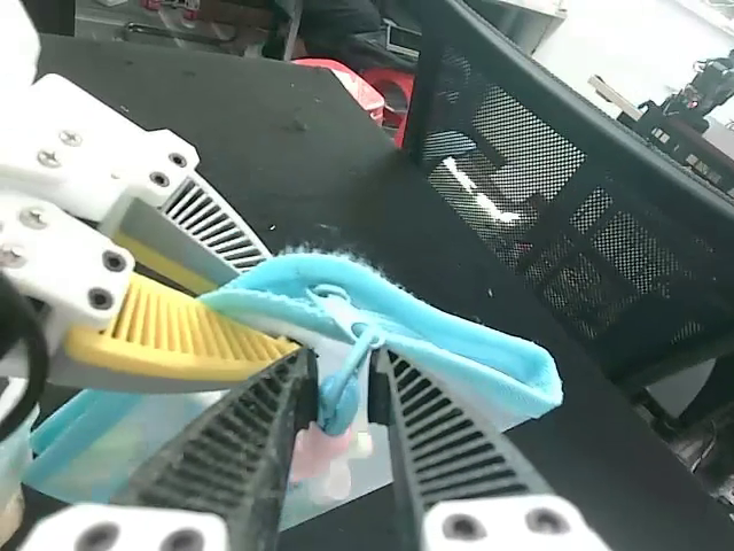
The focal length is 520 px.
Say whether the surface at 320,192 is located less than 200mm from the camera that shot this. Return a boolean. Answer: false
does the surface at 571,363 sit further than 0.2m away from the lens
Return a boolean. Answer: true
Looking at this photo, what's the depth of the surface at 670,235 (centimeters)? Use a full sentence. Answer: The depth of the surface at 670,235 is 49.8cm.
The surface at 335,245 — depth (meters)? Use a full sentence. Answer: In this image, the depth of the surface at 335,245 is roughly 0.488m.
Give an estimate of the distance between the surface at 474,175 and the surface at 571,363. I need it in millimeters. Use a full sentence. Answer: The actual distance between the surface at 474,175 and the surface at 571,363 is close to 268mm.
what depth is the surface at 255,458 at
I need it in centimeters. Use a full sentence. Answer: Along the camera's viewing axis, the surface at 255,458 is 9.0cm out.
